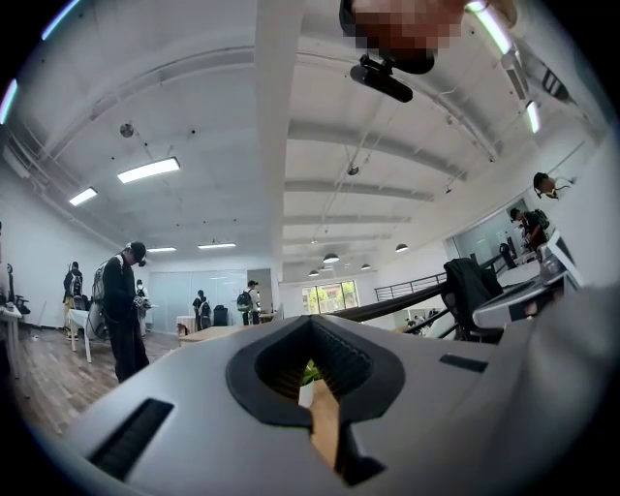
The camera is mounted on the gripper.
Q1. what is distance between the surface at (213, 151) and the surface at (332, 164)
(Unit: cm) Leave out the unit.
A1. 251.4

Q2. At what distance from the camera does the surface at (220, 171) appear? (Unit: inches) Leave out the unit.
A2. 106.6

